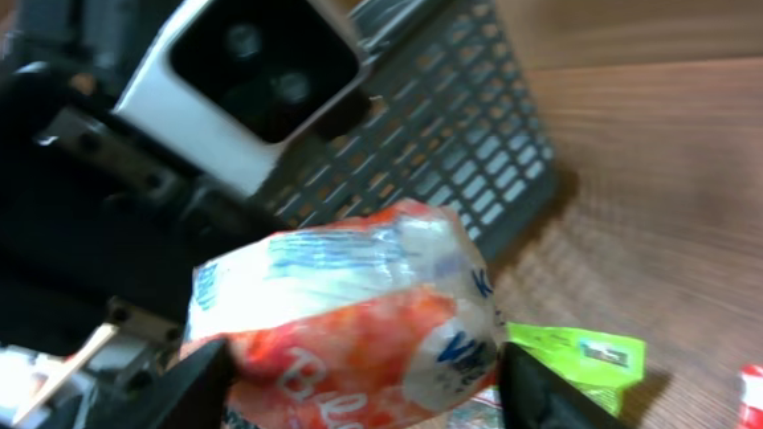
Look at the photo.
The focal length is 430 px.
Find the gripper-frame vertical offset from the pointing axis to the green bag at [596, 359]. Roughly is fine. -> The gripper should go 16 cm down.
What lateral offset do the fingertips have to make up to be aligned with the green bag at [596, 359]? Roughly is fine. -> 17 cm right, roughly.
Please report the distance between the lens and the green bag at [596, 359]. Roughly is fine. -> Around 32 cm.
